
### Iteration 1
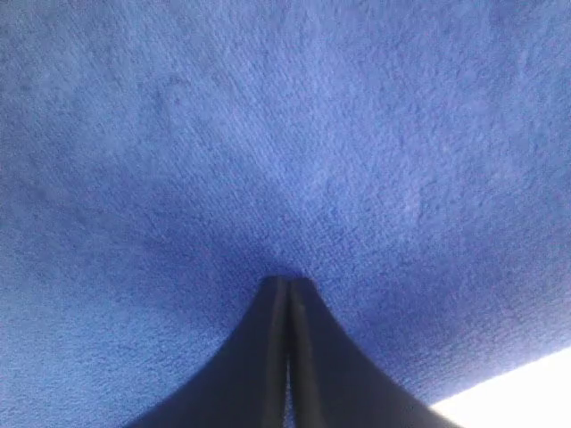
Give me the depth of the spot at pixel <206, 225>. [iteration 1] about 11.1 centimetres
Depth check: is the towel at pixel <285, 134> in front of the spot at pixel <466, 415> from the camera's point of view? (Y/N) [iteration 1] Y

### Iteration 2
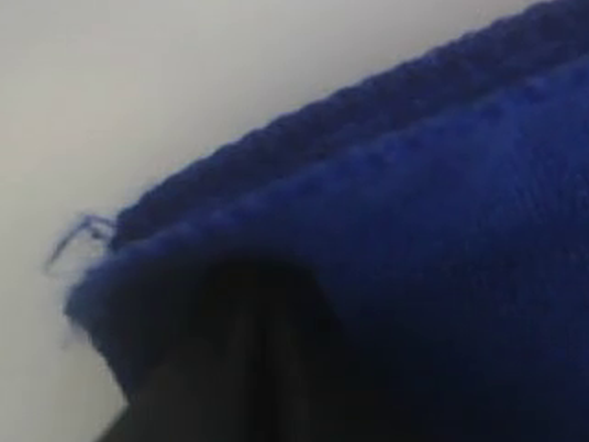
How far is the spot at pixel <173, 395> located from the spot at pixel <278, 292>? about 2.5 centimetres
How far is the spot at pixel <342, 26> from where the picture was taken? about 12.4 centimetres
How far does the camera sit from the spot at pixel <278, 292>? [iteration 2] about 11.0 centimetres

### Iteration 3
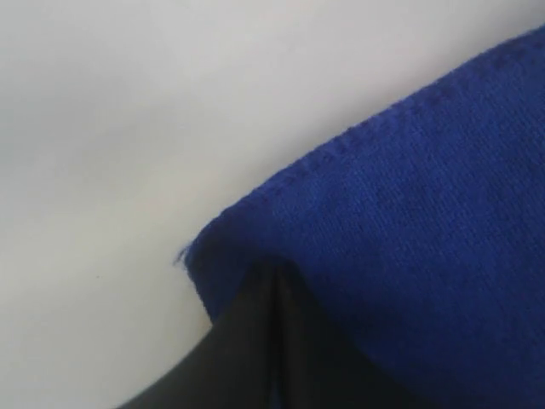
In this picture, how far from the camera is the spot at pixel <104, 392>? about 14.7 centimetres
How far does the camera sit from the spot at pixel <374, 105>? about 12.0 centimetres
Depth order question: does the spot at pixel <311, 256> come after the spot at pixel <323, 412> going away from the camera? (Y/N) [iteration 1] Y

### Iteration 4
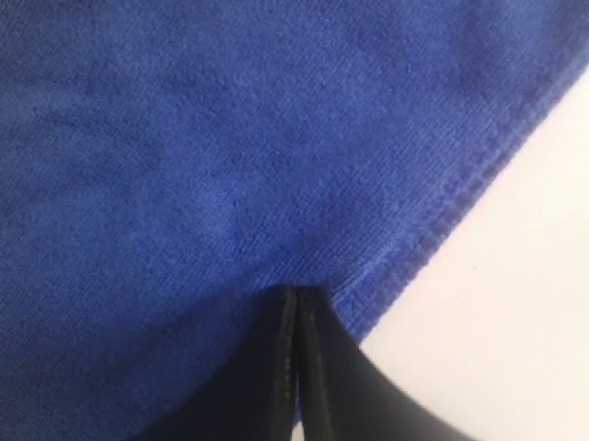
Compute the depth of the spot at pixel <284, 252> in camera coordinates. about 11.2 centimetres
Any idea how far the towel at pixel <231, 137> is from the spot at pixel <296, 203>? about 2.2 centimetres
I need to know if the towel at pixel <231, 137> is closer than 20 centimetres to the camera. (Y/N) Y
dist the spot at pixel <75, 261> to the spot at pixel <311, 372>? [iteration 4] about 7.0 centimetres

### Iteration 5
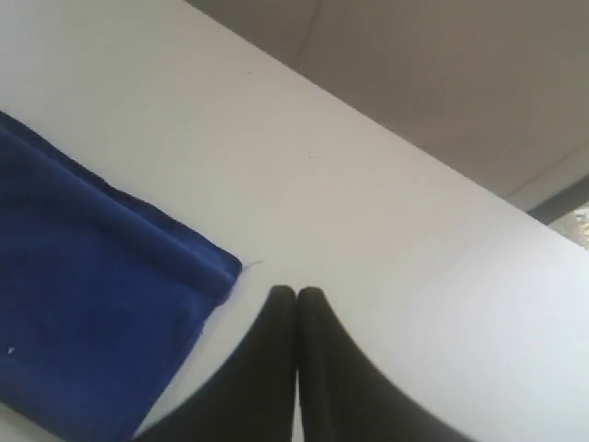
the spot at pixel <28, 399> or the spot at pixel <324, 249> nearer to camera the spot at pixel <28, 399>
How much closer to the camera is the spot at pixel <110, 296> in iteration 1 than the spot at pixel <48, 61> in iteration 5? 32.8 centimetres
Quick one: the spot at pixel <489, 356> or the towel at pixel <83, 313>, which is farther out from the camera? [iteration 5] the spot at pixel <489, 356>
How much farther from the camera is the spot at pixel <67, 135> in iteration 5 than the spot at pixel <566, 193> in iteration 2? 29.7 centimetres
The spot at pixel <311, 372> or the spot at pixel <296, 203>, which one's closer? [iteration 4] the spot at pixel <311, 372>
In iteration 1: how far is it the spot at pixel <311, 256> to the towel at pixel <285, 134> about 3.2 centimetres
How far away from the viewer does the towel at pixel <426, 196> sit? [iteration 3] about 11.2 centimetres
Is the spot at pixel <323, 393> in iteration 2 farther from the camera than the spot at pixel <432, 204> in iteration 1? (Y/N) N
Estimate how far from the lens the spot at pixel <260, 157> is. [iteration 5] about 45.4 centimetres
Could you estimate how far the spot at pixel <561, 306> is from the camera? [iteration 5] about 46.4 centimetres
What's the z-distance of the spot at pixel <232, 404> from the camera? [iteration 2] about 8.7 centimetres
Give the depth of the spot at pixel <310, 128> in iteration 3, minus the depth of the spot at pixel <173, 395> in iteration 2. 4.0 centimetres
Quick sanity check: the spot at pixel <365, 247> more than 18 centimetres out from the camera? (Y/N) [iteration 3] N
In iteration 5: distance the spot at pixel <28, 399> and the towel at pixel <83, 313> about 6.4 centimetres
